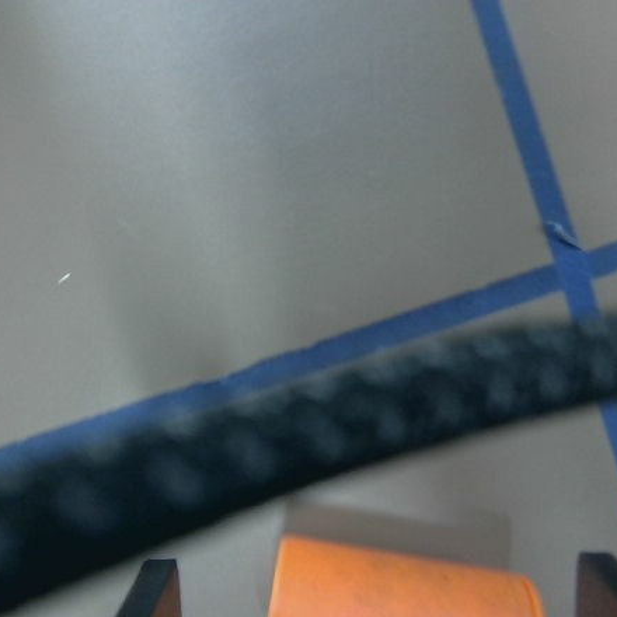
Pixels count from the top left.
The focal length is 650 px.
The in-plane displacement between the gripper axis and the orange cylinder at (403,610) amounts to 11 mm to the right and 24 mm down.
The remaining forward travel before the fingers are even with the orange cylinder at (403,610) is 26 mm.
